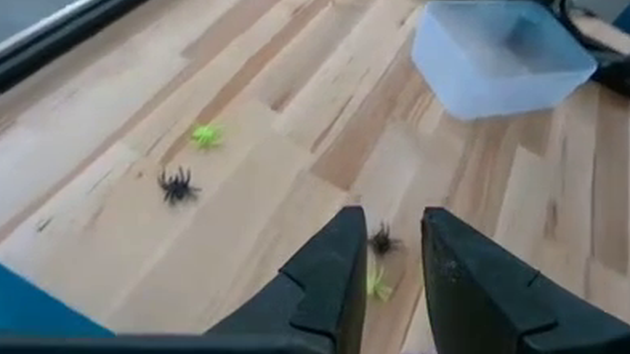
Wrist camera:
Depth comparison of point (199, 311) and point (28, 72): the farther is point (28, 72).
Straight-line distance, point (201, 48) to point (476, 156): 30 cm.
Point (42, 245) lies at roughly 36 cm from the camera.
